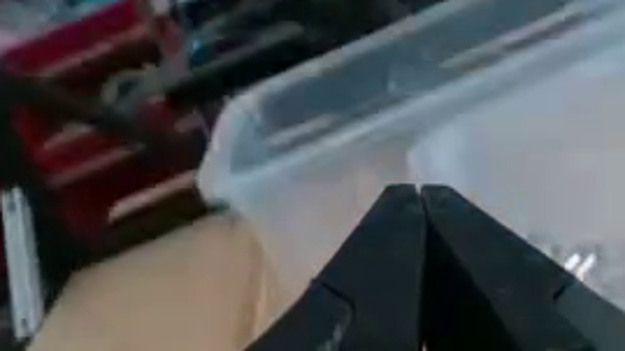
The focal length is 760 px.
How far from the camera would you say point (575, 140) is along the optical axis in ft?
1.18

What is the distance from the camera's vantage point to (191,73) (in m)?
1.32

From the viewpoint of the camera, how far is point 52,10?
9.088 ft

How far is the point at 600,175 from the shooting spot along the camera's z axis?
0.37 metres

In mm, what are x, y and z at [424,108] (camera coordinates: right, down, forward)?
(51, -31, 342)

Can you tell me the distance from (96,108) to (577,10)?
0.49 metres

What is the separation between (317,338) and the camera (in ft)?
0.21

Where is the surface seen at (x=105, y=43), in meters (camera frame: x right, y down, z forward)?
(-0.717, -0.465, 2.624)

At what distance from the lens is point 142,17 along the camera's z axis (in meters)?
2.62

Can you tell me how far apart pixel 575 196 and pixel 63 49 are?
2496 millimetres

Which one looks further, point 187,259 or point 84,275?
point 84,275

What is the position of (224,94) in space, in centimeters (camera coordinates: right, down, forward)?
(-15.6, -14.8, 135.0)

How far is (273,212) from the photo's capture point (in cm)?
37.8

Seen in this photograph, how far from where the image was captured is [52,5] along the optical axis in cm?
279.0

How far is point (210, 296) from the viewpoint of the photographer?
24.91 inches

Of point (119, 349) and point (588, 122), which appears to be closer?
point (588, 122)

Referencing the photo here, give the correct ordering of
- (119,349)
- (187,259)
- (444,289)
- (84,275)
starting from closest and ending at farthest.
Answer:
1. (444,289)
2. (119,349)
3. (187,259)
4. (84,275)

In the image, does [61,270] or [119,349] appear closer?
[119,349]

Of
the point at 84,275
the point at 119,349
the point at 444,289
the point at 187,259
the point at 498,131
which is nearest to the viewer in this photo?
the point at 444,289

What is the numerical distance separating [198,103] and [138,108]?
4.15 inches

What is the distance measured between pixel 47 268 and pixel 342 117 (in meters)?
0.46

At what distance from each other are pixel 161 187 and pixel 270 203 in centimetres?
56.5
